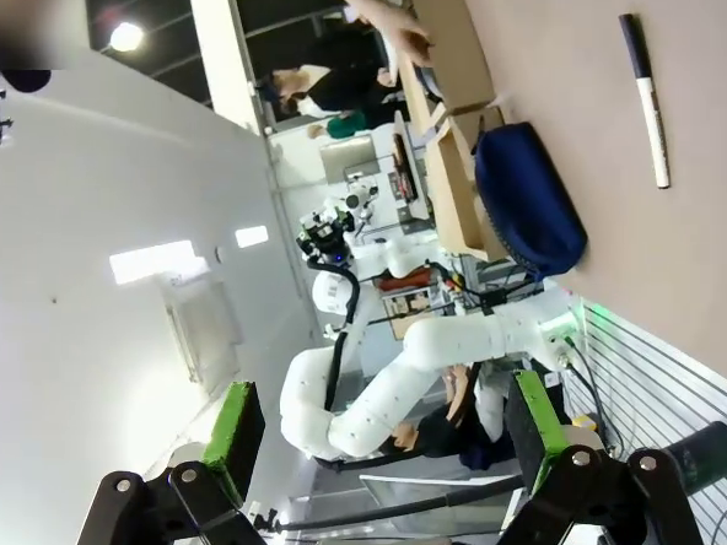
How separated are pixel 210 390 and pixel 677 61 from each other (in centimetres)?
317.3

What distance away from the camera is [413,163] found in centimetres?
229.2

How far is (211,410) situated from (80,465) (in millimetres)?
1310

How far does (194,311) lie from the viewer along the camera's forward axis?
305.0 cm

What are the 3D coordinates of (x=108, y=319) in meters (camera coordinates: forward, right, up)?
(2.121, -1.354, -0.252)

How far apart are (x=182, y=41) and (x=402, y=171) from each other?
4139 millimetres

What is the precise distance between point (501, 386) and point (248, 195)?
3453mm

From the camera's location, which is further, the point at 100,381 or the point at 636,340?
the point at 100,381

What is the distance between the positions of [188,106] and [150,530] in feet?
14.082

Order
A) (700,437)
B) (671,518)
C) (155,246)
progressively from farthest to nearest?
1. (155,246)
2. (700,437)
3. (671,518)

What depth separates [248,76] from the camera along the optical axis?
5241 millimetres

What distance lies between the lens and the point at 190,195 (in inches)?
135.43

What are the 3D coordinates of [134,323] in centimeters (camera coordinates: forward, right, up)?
(234.3, -131.3, -29.3)

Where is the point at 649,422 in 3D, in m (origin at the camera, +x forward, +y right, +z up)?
(0.624, 0.484, -0.254)

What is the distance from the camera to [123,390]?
2.074 m

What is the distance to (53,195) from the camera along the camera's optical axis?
185.9 centimetres

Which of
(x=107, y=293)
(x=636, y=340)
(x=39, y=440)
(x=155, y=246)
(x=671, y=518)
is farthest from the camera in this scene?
(x=155, y=246)

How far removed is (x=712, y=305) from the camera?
264mm

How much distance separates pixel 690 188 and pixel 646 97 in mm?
75

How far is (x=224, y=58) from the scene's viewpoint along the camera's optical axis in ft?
16.407

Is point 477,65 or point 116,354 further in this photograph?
point 116,354

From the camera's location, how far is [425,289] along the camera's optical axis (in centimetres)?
330.3
